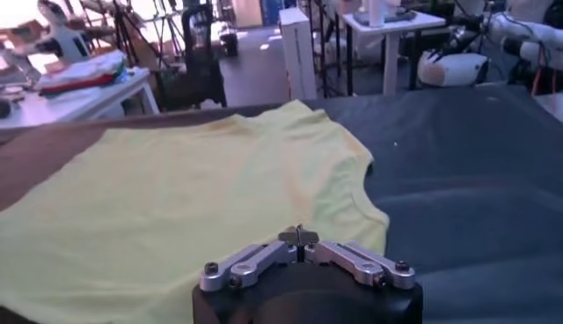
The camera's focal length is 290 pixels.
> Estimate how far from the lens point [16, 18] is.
about 132.0 inches
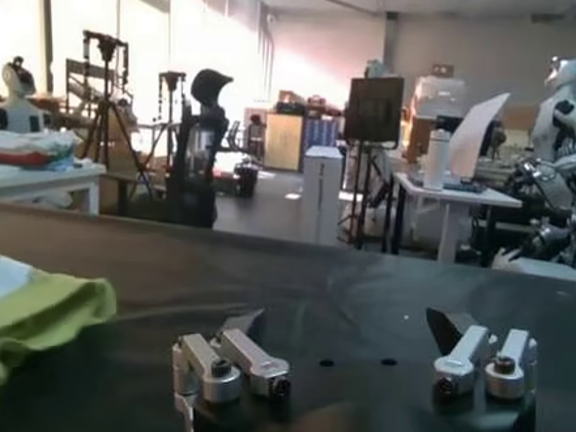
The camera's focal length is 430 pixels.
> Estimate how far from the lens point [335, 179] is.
about 51.3 inches
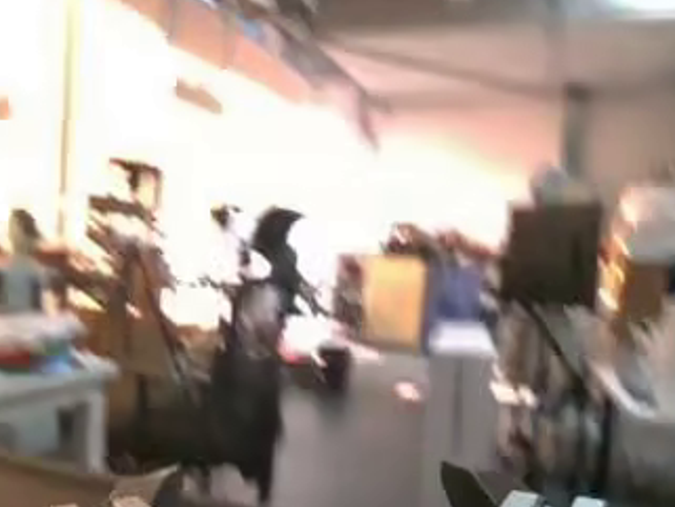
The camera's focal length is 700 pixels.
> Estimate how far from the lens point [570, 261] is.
about 89.1 inches
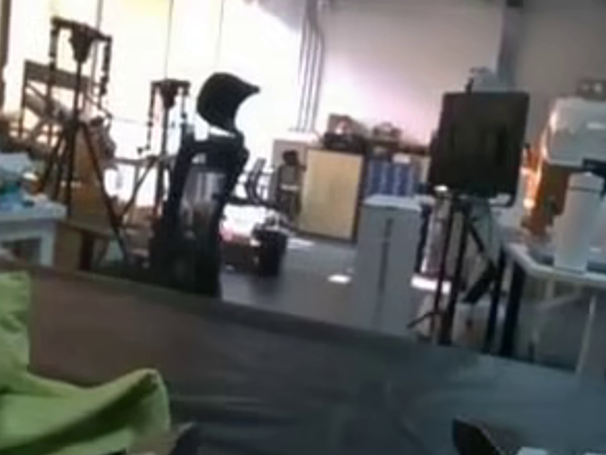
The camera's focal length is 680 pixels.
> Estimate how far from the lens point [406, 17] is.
about 285.1 inches
